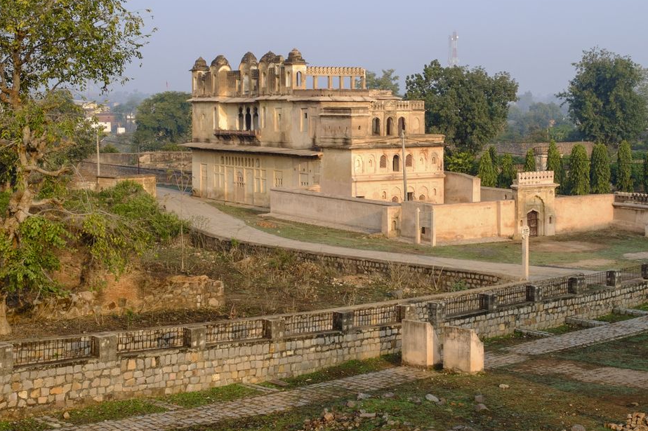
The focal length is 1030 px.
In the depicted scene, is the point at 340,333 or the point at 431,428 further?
the point at 340,333

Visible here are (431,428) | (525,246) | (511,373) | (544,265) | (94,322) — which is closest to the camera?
(431,428)

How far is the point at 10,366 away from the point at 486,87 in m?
52.4

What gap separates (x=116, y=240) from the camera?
2176 cm

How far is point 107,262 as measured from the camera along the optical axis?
2187 cm

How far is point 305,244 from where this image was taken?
125 ft

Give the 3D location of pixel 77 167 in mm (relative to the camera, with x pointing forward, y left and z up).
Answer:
(22880, 5385, 1041)

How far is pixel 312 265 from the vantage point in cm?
3281

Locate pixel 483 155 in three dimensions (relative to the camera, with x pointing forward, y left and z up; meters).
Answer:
(53.82, -8.41, 3.15)

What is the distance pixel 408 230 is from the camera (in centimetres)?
4071

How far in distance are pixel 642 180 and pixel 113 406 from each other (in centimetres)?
4372

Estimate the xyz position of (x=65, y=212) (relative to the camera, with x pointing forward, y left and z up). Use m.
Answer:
(22.00, 5.43, 0.05)

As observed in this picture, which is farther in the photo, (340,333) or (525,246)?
(525,246)

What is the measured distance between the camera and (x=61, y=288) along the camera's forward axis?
21.6 m

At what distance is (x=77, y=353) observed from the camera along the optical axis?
1753cm

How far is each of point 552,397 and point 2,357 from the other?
9105 millimetres

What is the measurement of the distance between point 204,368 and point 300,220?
2775 cm

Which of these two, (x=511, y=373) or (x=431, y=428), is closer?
(x=431, y=428)

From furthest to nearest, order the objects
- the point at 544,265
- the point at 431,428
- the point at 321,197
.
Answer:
the point at 321,197
the point at 544,265
the point at 431,428

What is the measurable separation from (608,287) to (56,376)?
15.5 meters

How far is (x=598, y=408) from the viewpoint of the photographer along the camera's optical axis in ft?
54.7

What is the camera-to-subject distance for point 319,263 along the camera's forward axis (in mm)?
33486

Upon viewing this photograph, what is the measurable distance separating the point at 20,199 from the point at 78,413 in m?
6.23
